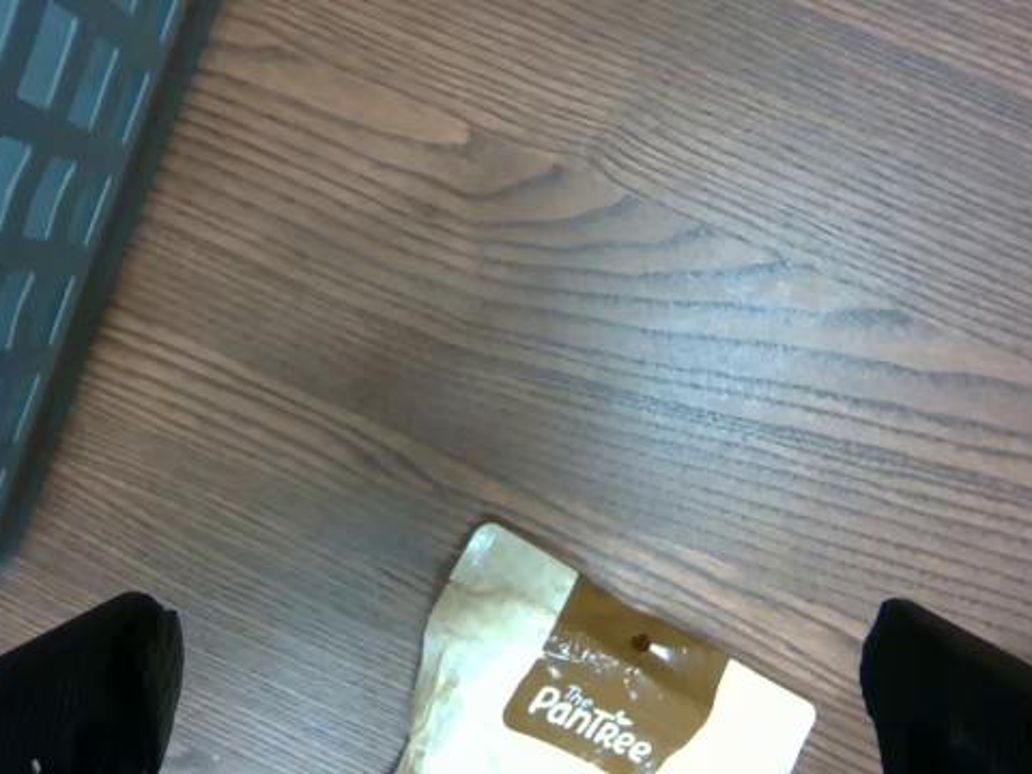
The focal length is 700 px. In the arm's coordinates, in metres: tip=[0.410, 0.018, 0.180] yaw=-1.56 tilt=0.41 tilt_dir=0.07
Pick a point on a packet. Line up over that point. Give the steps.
Packet: at (570, 686)
Going straight down, the gripper lands at: (517, 453)
Gap right in the image ~ 0.021 m
Gap up in the image ~ -0.085 m
Image right, in the arm's axes = (cos(yaw), sin(yaw)) = (cos(-1.56), sin(-1.56)) = (0.011, -1.000)
Image up, in the arm's axes = (-sin(yaw), cos(yaw)) = (1.000, 0.011)
Move = gap right * image right + gap up * image up = 0.021 * (0.011, -1.000) + (-0.085) * (1.000, 0.011) = (-0.085, -0.022) m
Target = tip + move = (0.410, 0.018) + (-0.085, -0.022) = (0.325, -0.004) m
Length of the move = sqrt((-0.085)**2 + (-0.022)**2) = 0.088 m
Lined up to begin with (within 0.02 m)? 0.088 >= 0.02, so no
